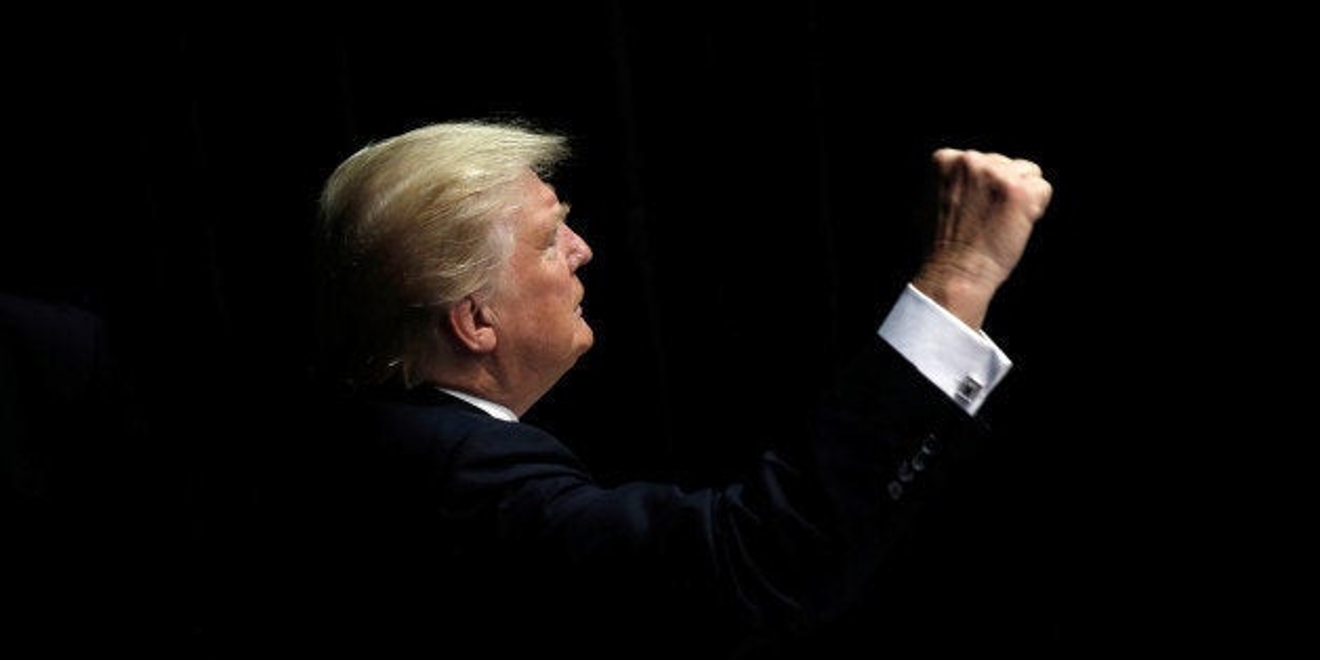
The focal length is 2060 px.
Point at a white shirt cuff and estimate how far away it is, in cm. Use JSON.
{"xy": [944, 349], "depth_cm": 174.5}
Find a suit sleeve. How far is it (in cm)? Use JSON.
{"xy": [738, 524], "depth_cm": 177.6}
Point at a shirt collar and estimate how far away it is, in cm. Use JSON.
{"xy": [484, 404], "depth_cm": 211.6}
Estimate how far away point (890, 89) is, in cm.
239.0
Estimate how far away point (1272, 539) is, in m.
2.220
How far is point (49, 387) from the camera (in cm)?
256.7
